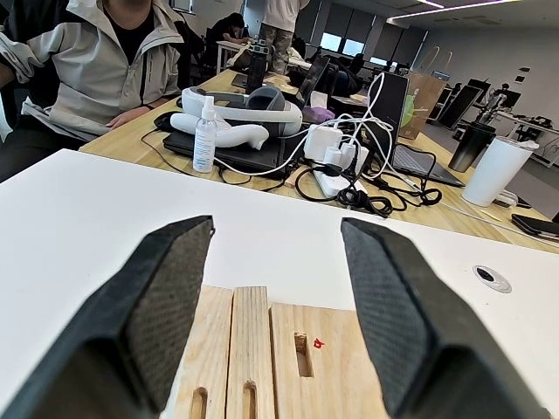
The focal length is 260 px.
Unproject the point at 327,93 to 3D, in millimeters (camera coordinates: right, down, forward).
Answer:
(193, -479, 1037)

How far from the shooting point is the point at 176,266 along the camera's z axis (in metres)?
0.070

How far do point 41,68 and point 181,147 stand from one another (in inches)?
24.44

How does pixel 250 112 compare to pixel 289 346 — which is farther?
pixel 250 112

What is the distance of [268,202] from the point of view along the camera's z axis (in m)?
0.484

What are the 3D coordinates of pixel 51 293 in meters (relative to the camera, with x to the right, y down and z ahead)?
(-0.219, 0.075, 0.255)

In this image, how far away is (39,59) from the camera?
2.463ft

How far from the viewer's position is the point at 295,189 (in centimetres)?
55.7

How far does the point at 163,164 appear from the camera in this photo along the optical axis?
525 mm

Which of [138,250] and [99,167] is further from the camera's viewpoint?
[99,167]

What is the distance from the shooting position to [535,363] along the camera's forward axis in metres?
0.306

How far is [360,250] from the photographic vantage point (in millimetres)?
82

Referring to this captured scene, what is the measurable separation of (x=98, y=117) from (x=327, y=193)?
0.782 meters

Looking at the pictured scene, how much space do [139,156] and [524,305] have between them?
70.4 centimetres

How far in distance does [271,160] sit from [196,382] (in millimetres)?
458

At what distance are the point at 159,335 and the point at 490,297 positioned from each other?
0.483 m

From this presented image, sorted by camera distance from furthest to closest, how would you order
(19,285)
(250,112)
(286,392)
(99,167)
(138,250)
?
(250,112), (99,167), (19,285), (286,392), (138,250)

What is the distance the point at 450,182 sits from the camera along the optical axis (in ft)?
2.611

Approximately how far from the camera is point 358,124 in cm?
60.1

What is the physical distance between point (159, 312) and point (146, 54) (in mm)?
1031

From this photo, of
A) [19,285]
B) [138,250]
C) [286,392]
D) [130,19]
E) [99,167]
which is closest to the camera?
[138,250]

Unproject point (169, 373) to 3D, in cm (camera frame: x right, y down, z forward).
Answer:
(-2.7, 4.0, 6.7)

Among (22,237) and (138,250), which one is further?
(22,237)
